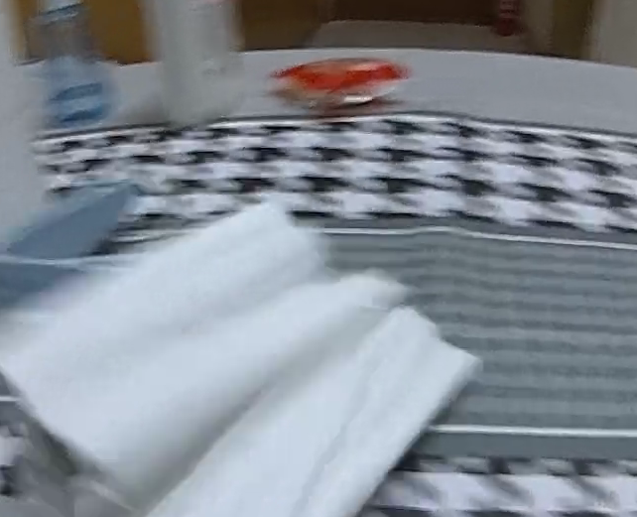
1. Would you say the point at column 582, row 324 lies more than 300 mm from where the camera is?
Nope.
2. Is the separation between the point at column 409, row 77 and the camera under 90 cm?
Yep.
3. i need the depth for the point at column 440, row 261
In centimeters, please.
23.5 cm.
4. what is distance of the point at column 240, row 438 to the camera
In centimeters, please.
14.8 cm.
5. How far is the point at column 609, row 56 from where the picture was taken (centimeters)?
172.3 cm.
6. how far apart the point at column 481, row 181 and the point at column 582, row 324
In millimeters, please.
109 mm.
